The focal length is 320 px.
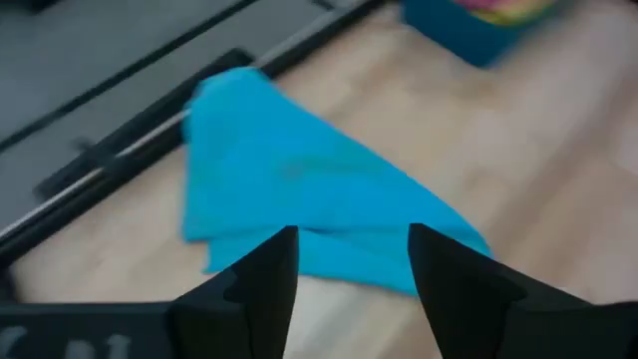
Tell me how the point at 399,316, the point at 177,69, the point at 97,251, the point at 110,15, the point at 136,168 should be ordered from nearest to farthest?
1. the point at 399,316
2. the point at 97,251
3. the point at 136,168
4. the point at 177,69
5. the point at 110,15

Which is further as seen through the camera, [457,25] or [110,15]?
[110,15]

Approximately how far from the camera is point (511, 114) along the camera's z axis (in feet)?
1.29

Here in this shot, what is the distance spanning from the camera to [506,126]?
0.39 meters

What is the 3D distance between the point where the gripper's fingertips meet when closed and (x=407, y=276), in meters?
0.22

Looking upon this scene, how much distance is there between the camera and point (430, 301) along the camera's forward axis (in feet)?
0.29

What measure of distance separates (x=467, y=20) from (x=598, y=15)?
0.791 feet

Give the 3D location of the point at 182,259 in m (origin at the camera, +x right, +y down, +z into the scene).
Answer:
(-0.142, 0.078, 0.329)

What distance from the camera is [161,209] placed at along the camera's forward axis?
358mm

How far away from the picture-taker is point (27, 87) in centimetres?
164.3

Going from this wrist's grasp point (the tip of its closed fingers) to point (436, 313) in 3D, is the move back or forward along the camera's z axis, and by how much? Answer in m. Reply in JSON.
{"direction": "back", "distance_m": 0.025}

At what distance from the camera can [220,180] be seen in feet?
1.18

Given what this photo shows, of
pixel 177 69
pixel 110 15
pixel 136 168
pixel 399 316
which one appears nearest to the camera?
pixel 399 316

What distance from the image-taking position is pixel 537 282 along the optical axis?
6.5cm

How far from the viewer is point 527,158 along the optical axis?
14.33 inches

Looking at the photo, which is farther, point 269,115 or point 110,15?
point 110,15

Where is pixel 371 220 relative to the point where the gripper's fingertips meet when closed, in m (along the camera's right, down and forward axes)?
(0.040, 0.019, 0.222)

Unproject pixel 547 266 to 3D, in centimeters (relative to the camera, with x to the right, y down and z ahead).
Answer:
(21.6, 8.0, 30.6)

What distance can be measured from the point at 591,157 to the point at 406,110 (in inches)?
8.37

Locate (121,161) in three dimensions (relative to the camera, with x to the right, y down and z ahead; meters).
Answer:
(-0.234, -0.026, 0.373)

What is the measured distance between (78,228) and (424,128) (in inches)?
16.21

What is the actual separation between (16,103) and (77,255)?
184.2 cm

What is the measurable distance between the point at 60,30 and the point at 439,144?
2.37m

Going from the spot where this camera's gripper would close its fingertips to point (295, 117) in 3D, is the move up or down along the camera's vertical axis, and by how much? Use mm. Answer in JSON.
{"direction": "up", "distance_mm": 100}

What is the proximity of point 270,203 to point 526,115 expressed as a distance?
32.7 cm

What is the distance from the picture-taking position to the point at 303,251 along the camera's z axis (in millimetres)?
317

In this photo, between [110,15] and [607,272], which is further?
[110,15]
